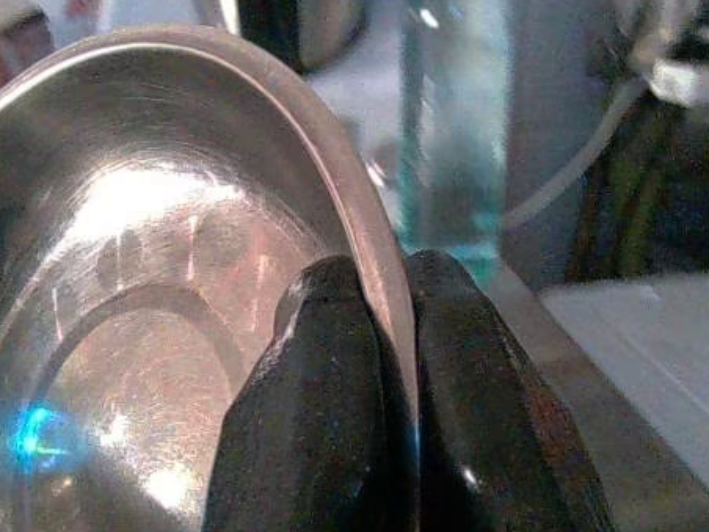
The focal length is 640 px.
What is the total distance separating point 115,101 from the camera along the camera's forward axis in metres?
0.140

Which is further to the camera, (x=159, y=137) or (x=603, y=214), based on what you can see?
(x=603, y=214)

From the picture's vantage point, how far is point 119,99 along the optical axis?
13.9cm

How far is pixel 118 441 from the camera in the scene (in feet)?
0.498

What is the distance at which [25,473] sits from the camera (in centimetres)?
16.7

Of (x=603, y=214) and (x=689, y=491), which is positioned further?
(x=603, y=214)

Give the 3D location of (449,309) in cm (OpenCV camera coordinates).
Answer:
(1.1, 0.5, 7.5)

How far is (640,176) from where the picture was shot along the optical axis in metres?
0.672

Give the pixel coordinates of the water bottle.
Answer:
(450, 120)

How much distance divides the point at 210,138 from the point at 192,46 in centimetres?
2.9

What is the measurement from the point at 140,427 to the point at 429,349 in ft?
0.336

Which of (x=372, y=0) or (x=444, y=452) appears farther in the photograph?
(x=372, y=0)

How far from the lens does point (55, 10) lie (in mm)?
657

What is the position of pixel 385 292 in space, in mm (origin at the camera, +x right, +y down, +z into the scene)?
(4, 3, 75)

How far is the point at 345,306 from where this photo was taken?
7.5 centimetres

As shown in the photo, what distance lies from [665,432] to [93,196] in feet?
0.912

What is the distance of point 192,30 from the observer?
114mm

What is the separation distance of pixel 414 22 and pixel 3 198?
0.972 ft
